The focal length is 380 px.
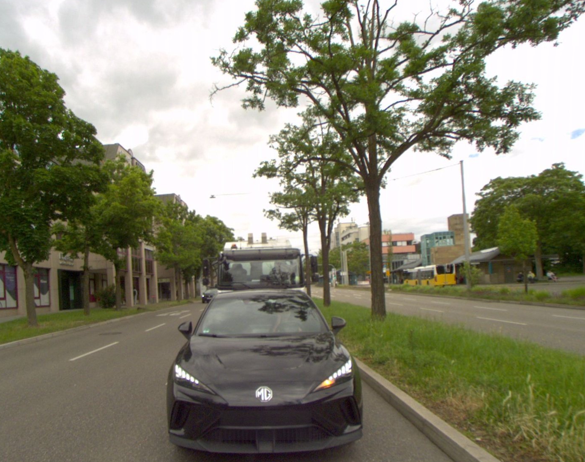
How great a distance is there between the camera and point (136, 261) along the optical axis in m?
37.4

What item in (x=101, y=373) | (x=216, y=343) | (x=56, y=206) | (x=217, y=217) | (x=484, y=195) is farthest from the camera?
(x=217, y=217)

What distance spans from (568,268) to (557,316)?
202 feet

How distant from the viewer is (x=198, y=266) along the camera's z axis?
46022mm

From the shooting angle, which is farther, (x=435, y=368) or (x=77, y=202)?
(x=77, y=202)

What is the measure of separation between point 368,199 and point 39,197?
1335cm

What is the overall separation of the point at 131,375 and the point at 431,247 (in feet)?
229

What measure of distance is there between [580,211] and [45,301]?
5006 centimetres

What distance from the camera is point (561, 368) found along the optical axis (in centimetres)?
593

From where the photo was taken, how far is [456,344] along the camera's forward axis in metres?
6.76

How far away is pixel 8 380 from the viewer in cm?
670

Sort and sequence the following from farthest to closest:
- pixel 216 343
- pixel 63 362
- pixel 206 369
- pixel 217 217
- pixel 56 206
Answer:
pixel 217 217 → pixel 56 206 → pixel 63 362 → pixel 216 343 → pixel 206 369

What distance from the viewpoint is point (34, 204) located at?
694 inches

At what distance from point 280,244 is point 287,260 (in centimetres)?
267

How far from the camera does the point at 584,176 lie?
43.3 meters

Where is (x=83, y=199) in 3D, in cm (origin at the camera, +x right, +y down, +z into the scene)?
(-902, -134, 1586)

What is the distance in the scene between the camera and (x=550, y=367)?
250 inches

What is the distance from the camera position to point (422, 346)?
23.9 feet

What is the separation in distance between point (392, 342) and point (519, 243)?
20.0 m

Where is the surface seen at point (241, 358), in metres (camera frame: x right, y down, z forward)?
(-0.52, 1.25, 3.59)

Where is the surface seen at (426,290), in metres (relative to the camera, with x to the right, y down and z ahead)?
(12.68, 6.00, 38.84)

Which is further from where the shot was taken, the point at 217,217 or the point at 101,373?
the point at 217,217

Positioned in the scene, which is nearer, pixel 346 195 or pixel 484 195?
pixel 346 195
